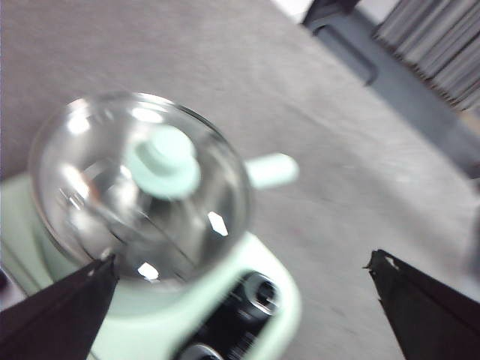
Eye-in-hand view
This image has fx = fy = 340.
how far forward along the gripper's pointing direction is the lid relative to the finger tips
10.6 centimeters
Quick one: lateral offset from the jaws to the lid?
Left: 7.1 centimeters
